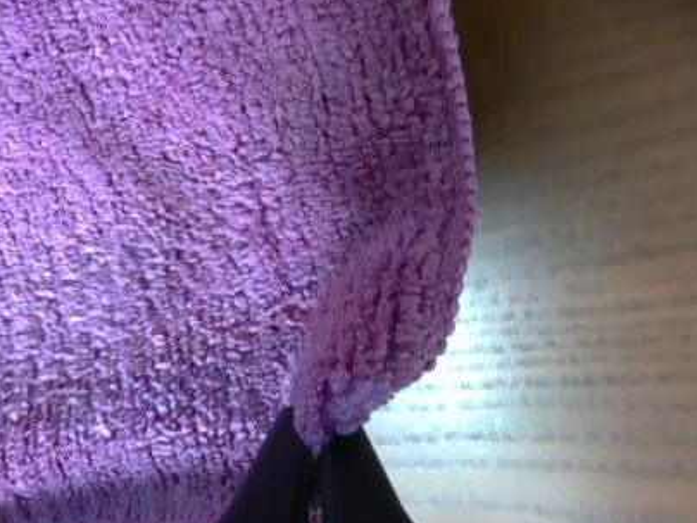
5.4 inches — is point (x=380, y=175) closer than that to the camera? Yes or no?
yes
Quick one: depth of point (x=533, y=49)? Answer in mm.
Roughly 89 millimetres.
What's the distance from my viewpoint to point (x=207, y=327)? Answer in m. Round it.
The camera is 0.12 metres from point (x=207, y=327).
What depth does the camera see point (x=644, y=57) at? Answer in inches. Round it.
3 inches from the camera.
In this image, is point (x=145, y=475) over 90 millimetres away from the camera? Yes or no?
yes
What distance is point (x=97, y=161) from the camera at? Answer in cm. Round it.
The camera is 11 centimetres from point (x=97, y=161).
